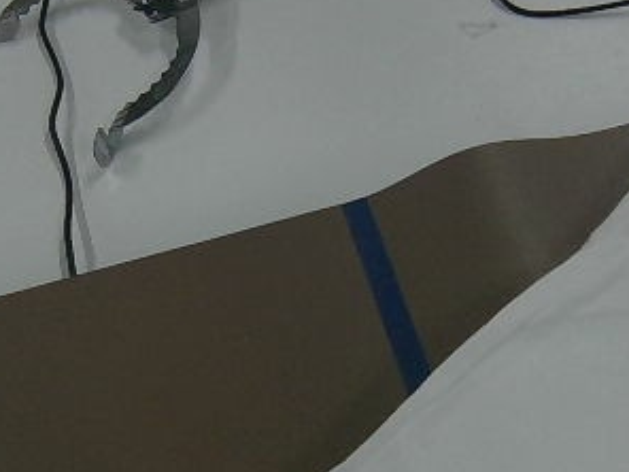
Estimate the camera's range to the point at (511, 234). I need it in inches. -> 14.6 in or so.
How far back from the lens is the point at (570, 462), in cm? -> The camera is 31.9 cm from the point at (570, 462).
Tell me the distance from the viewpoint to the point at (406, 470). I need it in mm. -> About 322 mm.
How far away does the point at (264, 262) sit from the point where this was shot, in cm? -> 37.6 cm.
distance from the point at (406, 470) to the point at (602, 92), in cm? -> approx 30.1 cm
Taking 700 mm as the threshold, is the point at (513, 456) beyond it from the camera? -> no
